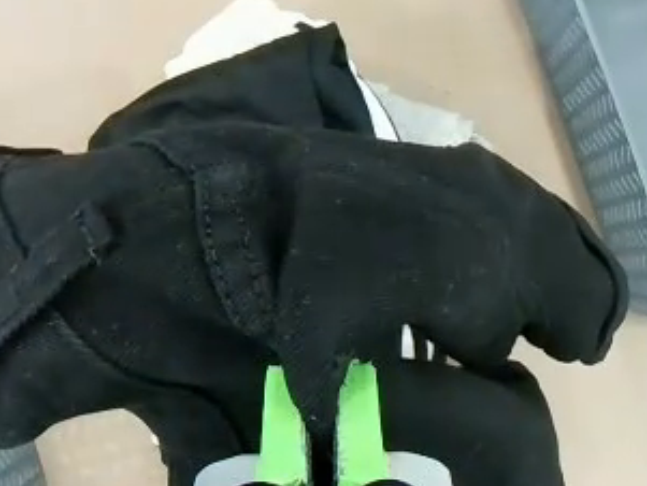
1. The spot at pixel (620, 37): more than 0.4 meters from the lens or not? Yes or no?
Yes.
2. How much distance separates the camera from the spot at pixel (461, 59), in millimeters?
560 millimeters.
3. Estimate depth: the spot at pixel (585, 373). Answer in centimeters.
54.6 centimeters.
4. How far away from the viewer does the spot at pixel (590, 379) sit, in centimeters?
54.6 centimeters.
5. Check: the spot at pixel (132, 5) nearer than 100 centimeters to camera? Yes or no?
Yes.
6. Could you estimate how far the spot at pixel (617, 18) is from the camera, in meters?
0.553 meters.
